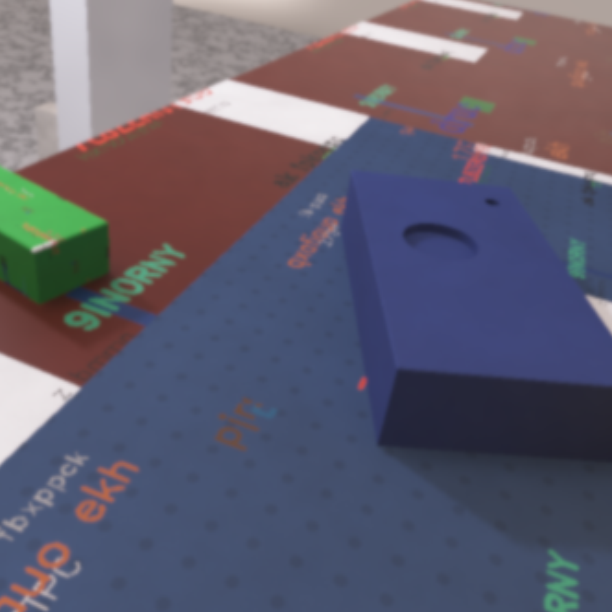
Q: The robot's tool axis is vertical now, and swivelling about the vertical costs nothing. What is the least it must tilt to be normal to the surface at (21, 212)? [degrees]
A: Roughly 0°.
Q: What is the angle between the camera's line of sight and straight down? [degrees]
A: Roughly 56°.
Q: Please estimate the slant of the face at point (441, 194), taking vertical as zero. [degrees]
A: Roughly 90°.
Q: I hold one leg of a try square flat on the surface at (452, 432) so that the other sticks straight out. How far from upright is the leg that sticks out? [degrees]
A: Roughly 90°.
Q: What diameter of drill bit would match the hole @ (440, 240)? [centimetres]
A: Roughly 4 centimeters.
